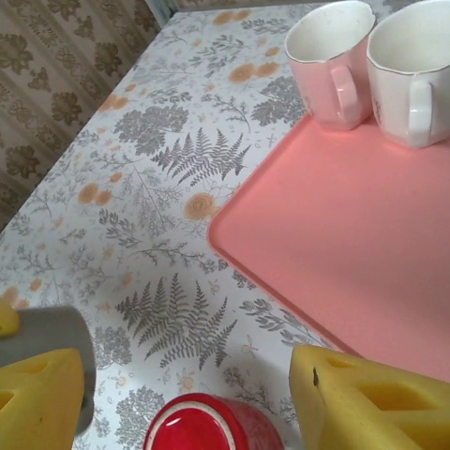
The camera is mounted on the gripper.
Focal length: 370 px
fingertip-to-grey mug seen at (57, 328) lateral offset = Left 81 millimetres.
end-effector offset to the red mug seen at (207, 427) = Right 17 millimetres / down 158 millimetres / forward 97 millimetres.
jaw tips to the grey mug seen at (57, 328) forward along the approach axis = 117 millimetres.
